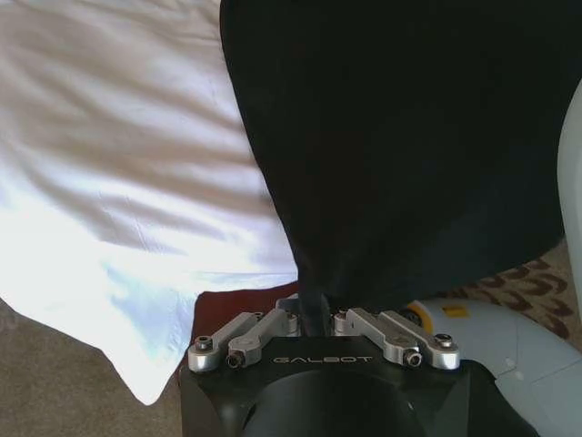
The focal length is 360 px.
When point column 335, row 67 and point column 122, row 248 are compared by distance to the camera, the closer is point column 122, row 248.
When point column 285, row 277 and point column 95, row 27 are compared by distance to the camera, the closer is point column 285, row 277.
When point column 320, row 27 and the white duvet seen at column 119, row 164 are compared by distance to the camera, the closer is the white duvet seen at column 119, row 164.
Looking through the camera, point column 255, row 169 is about 0.281 metres away.
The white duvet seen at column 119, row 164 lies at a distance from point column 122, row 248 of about 0.060 metres.
